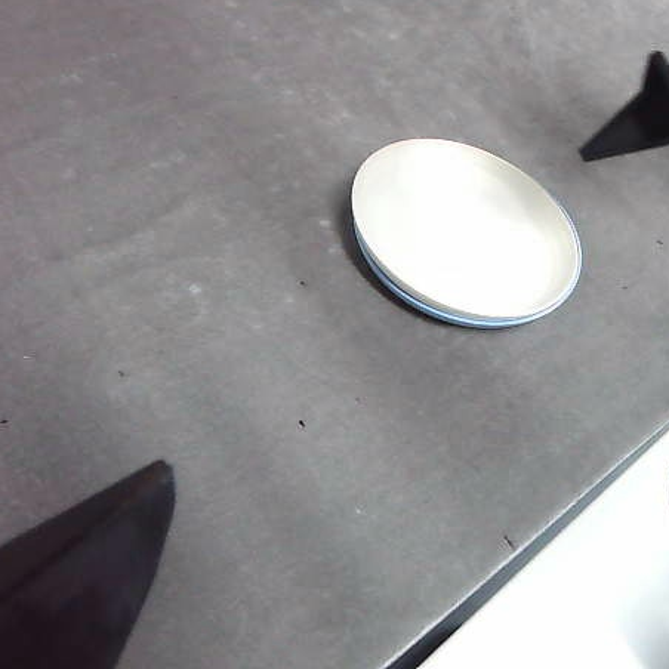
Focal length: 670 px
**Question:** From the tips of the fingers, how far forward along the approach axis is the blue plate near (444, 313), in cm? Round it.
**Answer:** Approximately 39 cm

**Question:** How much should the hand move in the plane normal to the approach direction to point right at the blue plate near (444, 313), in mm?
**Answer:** 14 mm to the right and 112 mm down

